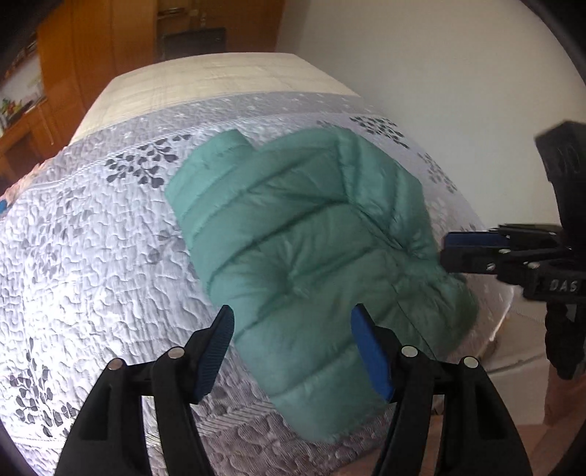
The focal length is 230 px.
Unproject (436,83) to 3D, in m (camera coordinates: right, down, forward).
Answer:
(0.535, -0.618, 0.533)

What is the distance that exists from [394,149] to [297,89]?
35.9cm

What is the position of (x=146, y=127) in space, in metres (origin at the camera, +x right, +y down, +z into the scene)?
(-0.323, -0.269, 0.364)

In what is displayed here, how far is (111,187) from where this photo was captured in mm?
279

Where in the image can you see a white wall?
(440,73)

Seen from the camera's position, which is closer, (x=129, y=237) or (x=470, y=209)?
(x=129, y=237)

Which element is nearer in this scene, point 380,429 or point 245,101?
point 380,429

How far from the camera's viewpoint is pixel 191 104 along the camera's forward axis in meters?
0.429

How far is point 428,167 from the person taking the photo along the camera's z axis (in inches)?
19.80

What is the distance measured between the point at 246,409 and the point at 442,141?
2.840ft

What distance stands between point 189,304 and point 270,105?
19.48 inches

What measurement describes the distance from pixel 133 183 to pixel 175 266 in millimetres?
182

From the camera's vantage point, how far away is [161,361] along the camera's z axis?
6.5 centimetres

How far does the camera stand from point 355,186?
0.210 meters

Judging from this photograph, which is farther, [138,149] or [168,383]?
[138,149]

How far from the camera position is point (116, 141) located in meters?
0.331

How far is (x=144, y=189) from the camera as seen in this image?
11.42 inches

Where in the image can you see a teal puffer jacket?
(304, 256)

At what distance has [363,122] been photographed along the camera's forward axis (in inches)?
20.98
